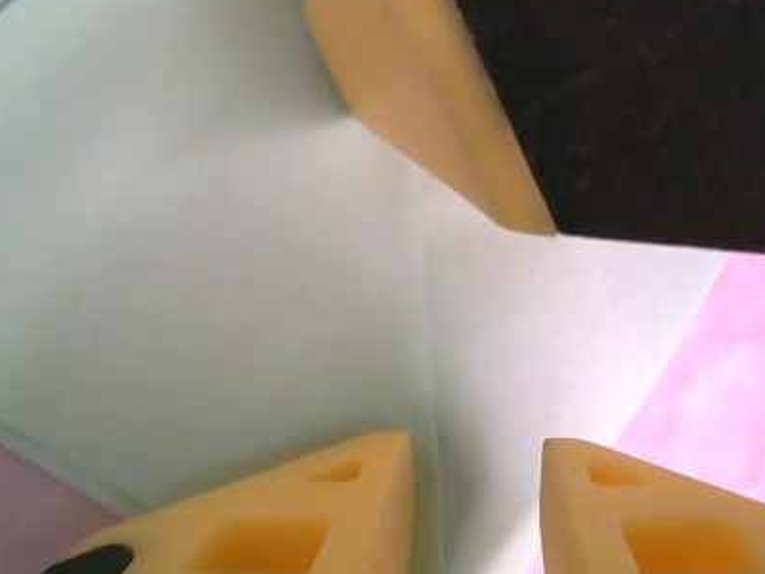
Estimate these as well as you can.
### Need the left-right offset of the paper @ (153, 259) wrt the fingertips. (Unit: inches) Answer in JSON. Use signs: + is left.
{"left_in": 1.4}

